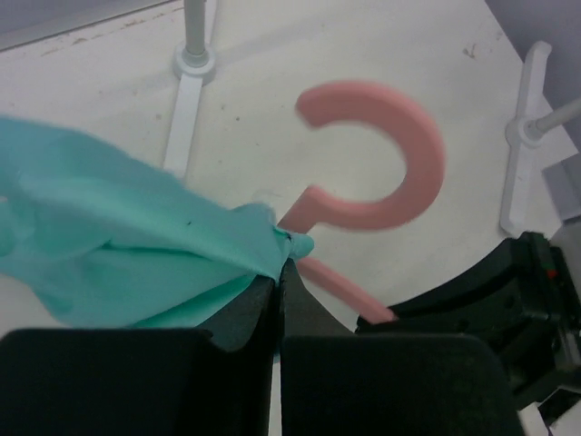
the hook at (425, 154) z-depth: 14 cm
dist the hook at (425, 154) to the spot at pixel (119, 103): 47 cm
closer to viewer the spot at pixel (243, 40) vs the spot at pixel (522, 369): The spot at pixel (522, 369)
